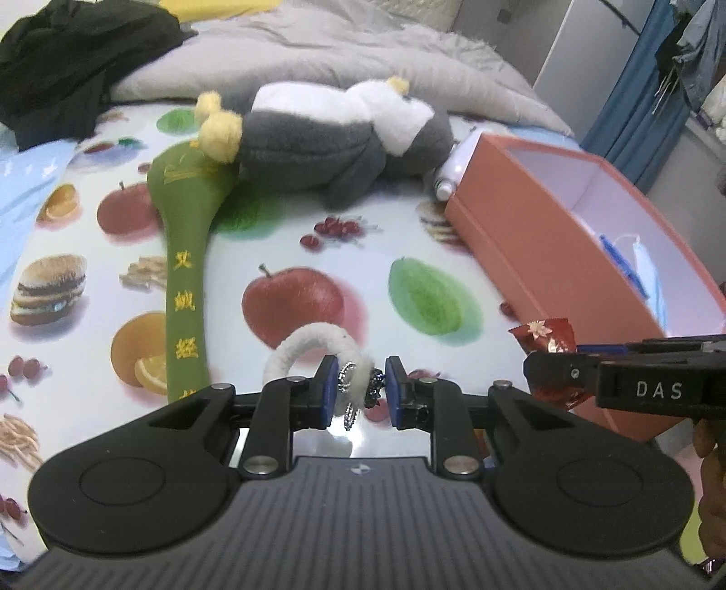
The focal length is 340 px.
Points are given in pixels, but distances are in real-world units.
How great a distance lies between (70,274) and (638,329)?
0.50 m

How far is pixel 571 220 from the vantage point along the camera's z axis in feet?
0.82

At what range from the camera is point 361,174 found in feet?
1.18

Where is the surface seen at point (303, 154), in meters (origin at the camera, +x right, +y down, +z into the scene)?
(-0.054, -0.121, 0.298)

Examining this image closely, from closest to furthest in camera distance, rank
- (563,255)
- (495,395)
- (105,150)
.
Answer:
(495,395) < (563,255) < (105,150)

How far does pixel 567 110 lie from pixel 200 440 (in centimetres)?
250.2

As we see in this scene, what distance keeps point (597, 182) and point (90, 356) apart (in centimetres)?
70.8

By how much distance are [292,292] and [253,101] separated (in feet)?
0.73

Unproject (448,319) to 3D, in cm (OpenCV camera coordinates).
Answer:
(8.0, 3.2, 30.5)

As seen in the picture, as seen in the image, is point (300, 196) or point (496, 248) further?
point (300, 196)

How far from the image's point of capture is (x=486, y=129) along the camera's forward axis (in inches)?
25.92

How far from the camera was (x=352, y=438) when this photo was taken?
218 mm

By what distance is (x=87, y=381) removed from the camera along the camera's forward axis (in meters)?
0.19

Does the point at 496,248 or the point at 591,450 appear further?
the point at 496,248

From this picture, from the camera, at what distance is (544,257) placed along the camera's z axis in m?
0.28

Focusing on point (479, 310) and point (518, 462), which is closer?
point (518, 462)

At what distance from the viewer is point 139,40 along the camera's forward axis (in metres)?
0.42

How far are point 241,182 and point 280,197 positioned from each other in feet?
0.17

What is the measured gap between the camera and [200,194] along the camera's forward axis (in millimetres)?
281

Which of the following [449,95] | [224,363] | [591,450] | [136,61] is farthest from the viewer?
[449,95]

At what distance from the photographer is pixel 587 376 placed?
0.13 meters

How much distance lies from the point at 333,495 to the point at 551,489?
41 mm

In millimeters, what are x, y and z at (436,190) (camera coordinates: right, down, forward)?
(93, -118, 408)
